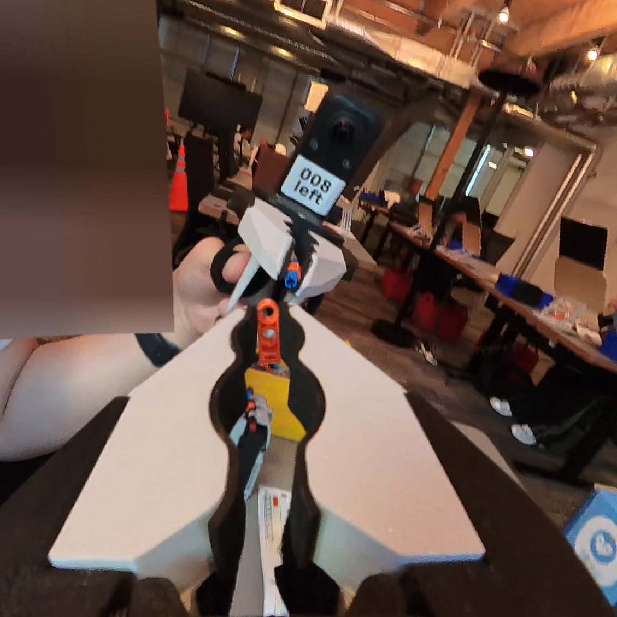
The blue pin at pixel (x=292, y=276) further away than pixel (x=246, y=551)?
Answer: no
Estimate how far from the lens pixel (x=204, y=206) is.
Answer: I'd say 170.2 cm.
I'd like to know the distance between pixel (x=216, y=468) and the blue pin at pixel (x=292, y=276).
Answer: Around 12.7 cm.
How far into the scene is pixel (x=216, y=468), counting from the camera?
Answer: Estimated at 7.5 cm.
distance camera pixel (x=215, y=581)
Answer: 38.2 cm or so.
How far is pixel (x=492, y=349) from where the picture was taken?
Answer: Looks like 312.2 cm.
